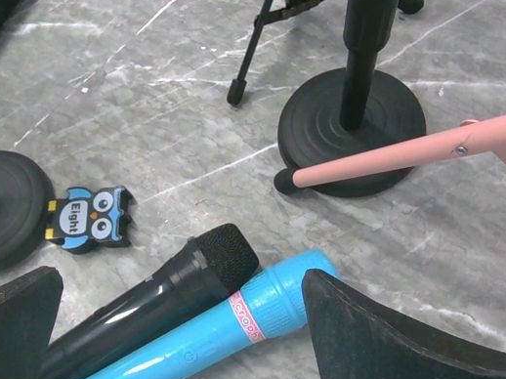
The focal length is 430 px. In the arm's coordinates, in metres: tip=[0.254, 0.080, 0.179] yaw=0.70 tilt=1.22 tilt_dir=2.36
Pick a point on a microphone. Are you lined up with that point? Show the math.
Microphone: at (263, 313)
Spot straight below the gripper: (233, 324)
Error right in the image ≈ 0.019 m
Error up in the image ≈ 0.006 m
Image right, in the arm's axes = (cos(yaw), sin(yaw)) = (cos(0.70), sin(0.70)) = (0.765, 0.644)
Image up, in the arm's axes = (-sin(yaw), cos(yaw)) = (-0.644, 0.765)
Move = error right × image right + error up × image up = 0.019 × (0.765, 0.644) + 0.006 × (-0.644, 0.765) = (0.011, 0.017) m
New position = tip + move = (0.254, 0.080) + (0.011, 0.017) = (0.265, 0.097) m
Length of the move = √(0.011² + 0.017²) = 0.02025 m
Lined up (within 0.02 m)? 0.02025 ≥ 0.02, so no
